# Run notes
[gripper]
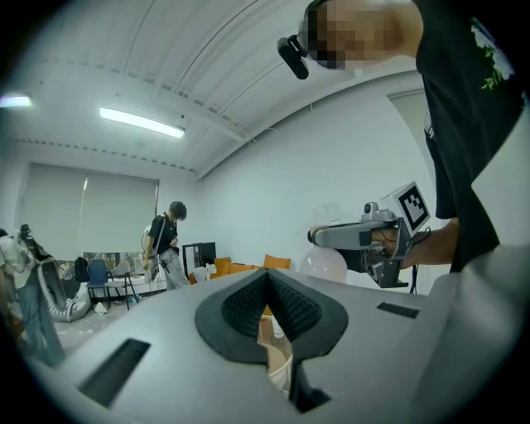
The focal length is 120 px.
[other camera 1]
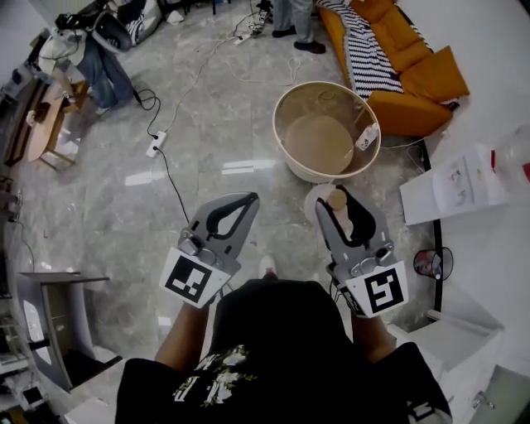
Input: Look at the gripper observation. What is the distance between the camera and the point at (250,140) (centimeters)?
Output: 230 cm.
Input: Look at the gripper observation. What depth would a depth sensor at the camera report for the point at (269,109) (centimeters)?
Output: 171 cm.
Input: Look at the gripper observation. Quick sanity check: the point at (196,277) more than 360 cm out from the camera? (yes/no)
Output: No.
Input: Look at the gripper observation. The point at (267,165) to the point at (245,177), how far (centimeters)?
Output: 52 cm.
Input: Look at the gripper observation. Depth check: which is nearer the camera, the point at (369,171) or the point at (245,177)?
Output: The point at (369,171).
